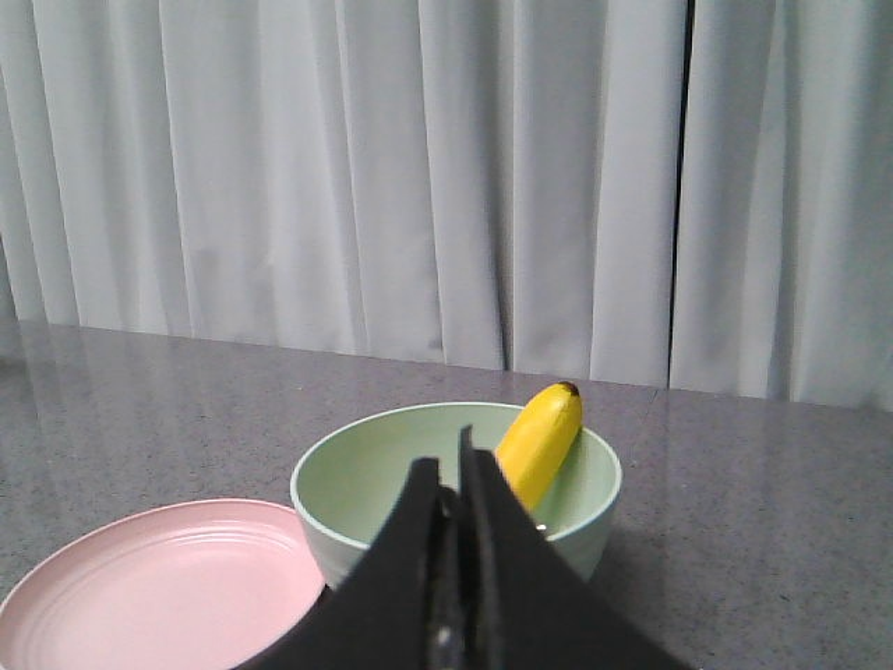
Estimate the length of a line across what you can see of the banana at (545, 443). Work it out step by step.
True size: about 4.1 cm
Opposite edges: (511, 425), (566, 455)
Size in pixels = sqrt((566 - 511)^2 + (455 - 425)^2) = 63 px
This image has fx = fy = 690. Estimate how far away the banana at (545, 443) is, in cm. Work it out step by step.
Depth = focal length * true size / size in pixels = 690 * 4.1 / 63 = 44.9 cm
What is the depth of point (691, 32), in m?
0.710
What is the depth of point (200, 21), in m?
0.921
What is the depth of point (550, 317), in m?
0.843
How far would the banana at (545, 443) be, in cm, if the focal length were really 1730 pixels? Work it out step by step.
Depth = focal length * true size / size in pixels = 1730 * 4.1 / 63 = 112.6 cm
